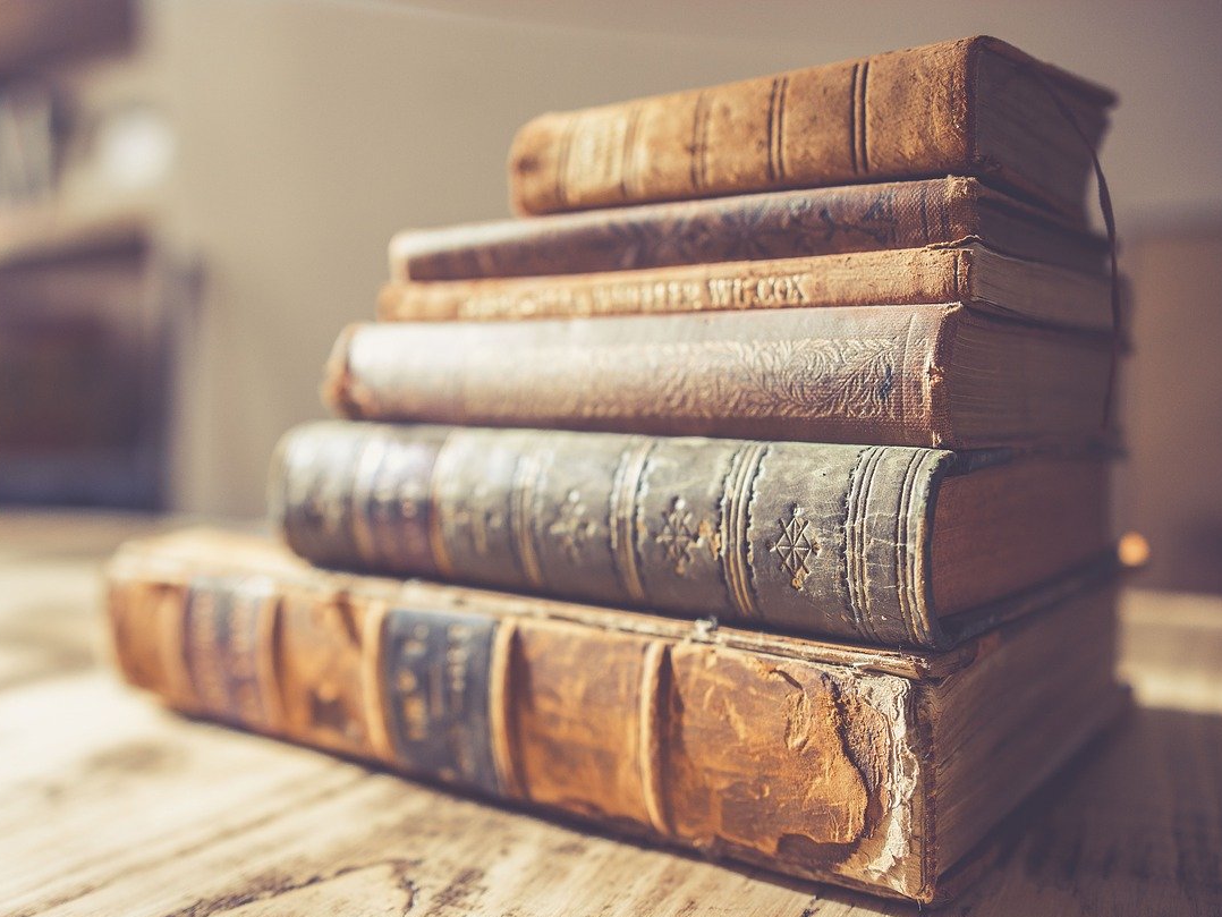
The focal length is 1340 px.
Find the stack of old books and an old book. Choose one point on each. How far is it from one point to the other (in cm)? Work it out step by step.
Stack of old books: pixel (713, 481), depth ≈ 33.7 cm
Old book: pixel (631, 706), depth ≈ 34.7 cm
Difference in the image plane ≈ 6.1 cm
Depth difference = 34.7 − 33.7 = 1.0 cm
Distance = √(difference in the image plane² + depth difference²) = √(6.1² + 1.0²) = 6.2 cm
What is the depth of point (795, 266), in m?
0.34
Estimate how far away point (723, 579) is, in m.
0.34
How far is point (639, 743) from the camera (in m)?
0.34
